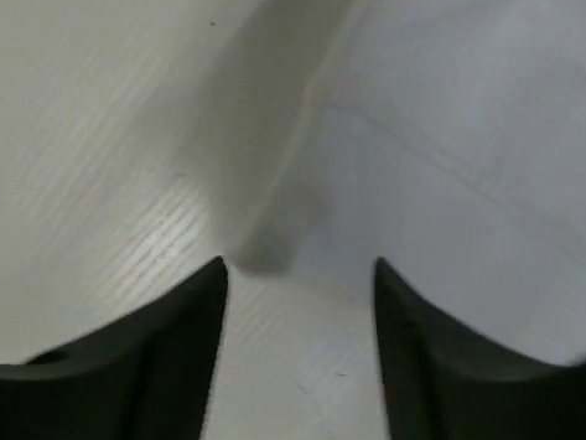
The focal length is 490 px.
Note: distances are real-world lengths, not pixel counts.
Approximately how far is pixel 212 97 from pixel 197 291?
0.114 metres

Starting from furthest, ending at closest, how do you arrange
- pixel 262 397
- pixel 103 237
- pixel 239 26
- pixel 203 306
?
1. pixel 262 397
2. pixel 103 237
3. pixel 239 26
4. pixel 203 306

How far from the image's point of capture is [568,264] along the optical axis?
0.783ft

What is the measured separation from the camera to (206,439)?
253 mm

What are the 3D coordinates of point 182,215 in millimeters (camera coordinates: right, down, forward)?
(-49, -2, 222)

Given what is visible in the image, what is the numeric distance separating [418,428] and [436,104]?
6.55 inches

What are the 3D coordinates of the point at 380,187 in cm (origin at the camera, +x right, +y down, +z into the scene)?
(4.1, -1.5, 22.3)

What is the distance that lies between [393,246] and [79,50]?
161 millimetres

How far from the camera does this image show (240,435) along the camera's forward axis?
254 millimetres

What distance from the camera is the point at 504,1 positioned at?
8.03 inches

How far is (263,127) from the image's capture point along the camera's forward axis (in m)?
0.213

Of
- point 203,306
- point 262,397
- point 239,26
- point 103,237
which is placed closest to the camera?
point 203,306

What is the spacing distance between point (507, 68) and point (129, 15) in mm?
164

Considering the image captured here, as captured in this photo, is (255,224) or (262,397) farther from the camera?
(262,397)

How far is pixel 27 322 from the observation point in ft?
0.758

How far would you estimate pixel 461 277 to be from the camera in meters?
0.237

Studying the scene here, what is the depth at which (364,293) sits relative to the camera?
0.776ft

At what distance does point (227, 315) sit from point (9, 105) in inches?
5.13

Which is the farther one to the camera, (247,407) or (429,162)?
(247,407)

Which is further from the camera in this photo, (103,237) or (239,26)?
(103,237)

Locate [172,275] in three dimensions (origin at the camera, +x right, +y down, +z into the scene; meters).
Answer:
(-0.055, 0.026, 0.229)

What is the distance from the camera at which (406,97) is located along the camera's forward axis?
0.212 m

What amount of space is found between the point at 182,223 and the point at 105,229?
34mm
